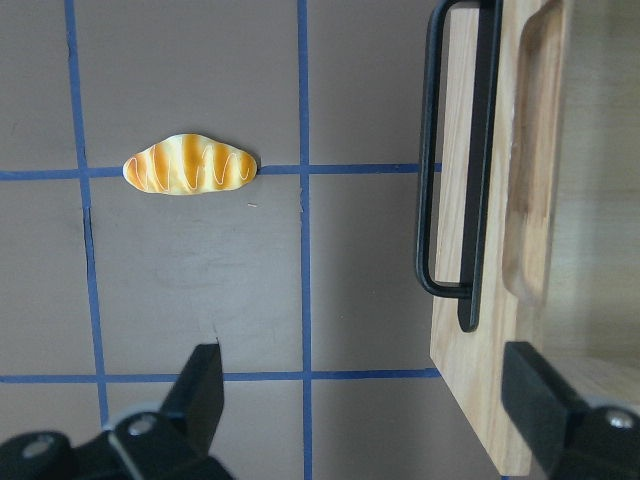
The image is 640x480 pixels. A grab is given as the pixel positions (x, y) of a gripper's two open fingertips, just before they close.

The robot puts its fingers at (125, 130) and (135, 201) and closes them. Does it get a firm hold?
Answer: No

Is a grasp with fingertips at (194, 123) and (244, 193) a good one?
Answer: Yes

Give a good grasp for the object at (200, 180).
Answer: [[193, 125], [193, 203]]

